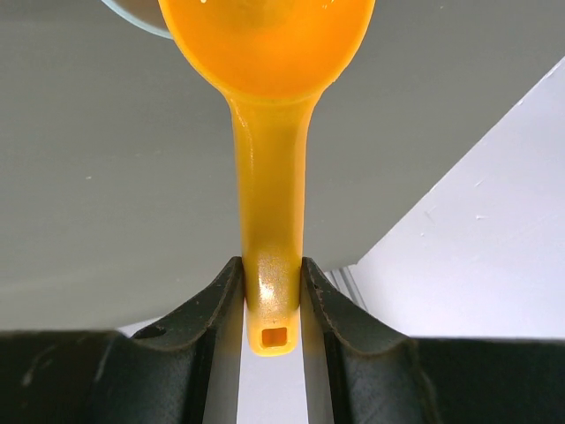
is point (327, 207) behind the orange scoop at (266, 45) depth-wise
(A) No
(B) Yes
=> B
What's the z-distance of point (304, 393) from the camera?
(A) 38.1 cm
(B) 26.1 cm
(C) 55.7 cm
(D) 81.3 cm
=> C
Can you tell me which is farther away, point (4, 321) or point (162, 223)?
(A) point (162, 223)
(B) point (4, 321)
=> B
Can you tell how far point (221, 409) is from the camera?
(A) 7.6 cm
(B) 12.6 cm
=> A
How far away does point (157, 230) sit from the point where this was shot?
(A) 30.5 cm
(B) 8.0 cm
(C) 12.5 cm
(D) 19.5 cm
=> A
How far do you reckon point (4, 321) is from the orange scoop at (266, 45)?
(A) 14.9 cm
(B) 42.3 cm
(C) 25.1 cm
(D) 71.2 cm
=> B
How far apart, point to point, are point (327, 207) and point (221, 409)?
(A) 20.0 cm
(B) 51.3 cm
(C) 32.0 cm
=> C
